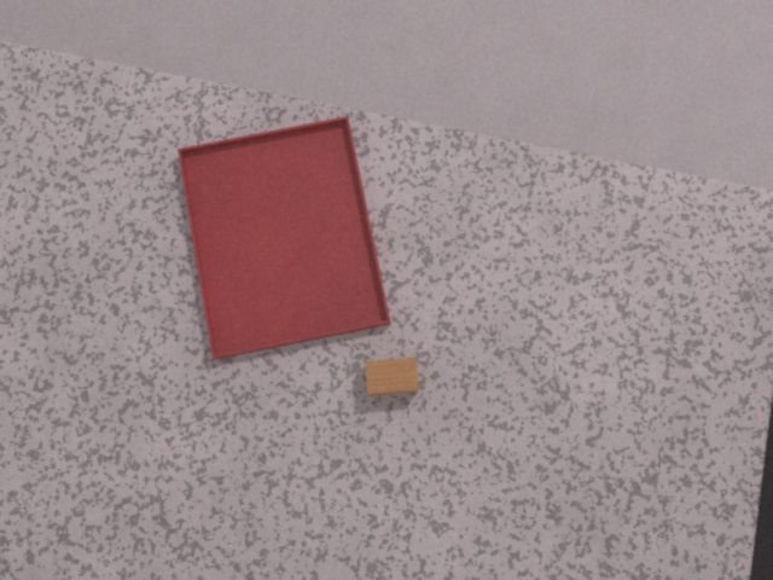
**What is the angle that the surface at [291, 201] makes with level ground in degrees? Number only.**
0

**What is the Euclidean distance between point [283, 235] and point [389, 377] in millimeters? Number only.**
133

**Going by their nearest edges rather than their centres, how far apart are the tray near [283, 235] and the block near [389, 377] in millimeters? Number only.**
25

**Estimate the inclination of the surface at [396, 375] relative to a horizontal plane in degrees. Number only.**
0

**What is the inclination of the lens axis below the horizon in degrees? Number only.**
80

